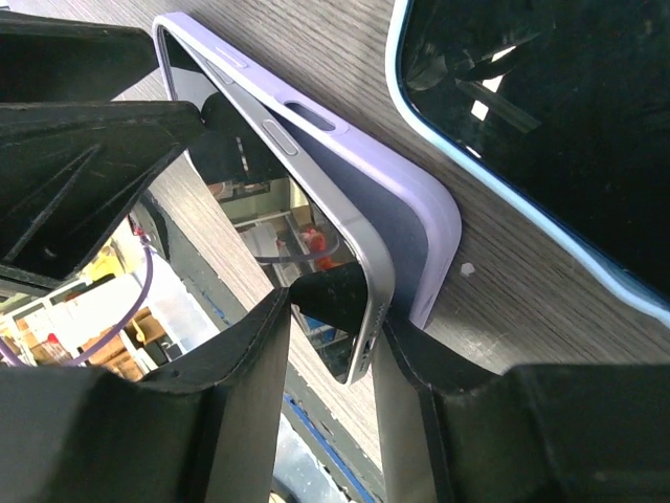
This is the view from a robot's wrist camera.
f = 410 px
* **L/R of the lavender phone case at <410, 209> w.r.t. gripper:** right
